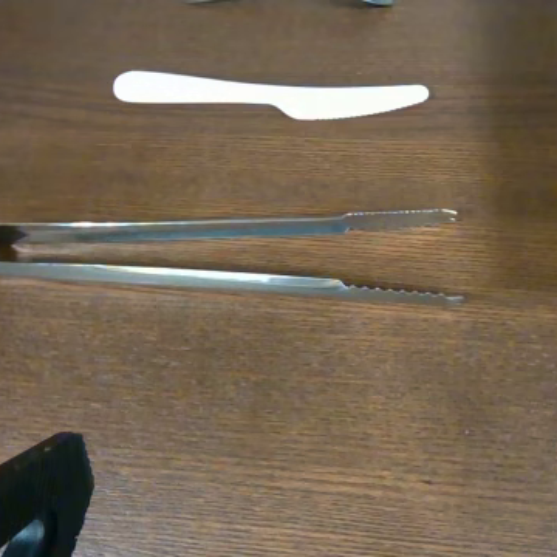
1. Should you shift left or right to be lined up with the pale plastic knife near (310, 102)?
left
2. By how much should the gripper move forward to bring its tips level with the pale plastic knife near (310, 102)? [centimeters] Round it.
21 cm
